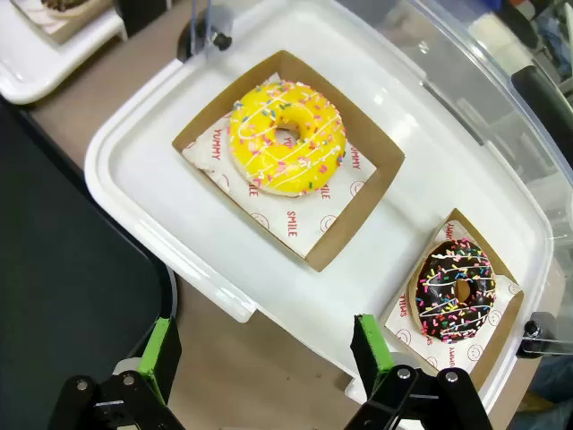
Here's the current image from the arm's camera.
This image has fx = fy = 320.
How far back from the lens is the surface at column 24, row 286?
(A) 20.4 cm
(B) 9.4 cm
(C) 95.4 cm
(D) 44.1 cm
(A)

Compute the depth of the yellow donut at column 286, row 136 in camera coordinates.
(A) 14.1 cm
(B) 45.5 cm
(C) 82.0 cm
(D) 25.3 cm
(D)

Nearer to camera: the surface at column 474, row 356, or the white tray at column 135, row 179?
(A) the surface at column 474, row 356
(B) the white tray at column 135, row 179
(B)

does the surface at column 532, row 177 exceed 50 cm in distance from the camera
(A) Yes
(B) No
(B)

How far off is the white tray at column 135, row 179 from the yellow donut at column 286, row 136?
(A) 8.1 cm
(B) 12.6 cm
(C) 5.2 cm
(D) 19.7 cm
(B)

